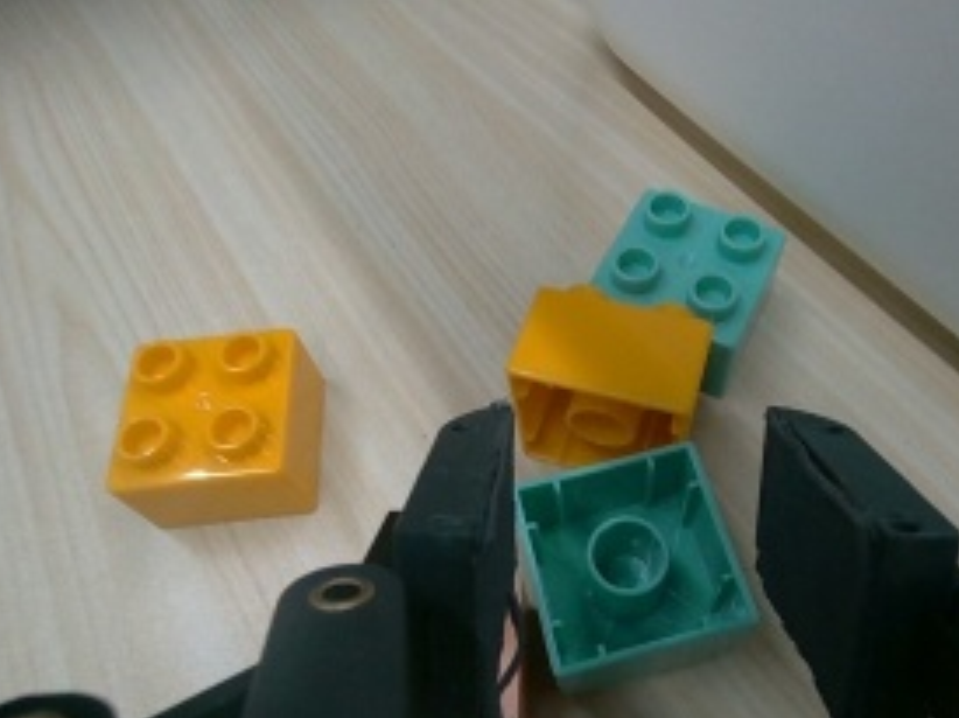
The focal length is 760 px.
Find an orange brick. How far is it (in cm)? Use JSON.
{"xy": [215, 457], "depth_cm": 13.4}
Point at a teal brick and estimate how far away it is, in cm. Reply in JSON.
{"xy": [628, 548], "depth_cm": 12.4}
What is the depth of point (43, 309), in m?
0.18
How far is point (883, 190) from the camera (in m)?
0.14
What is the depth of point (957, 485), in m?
0.15
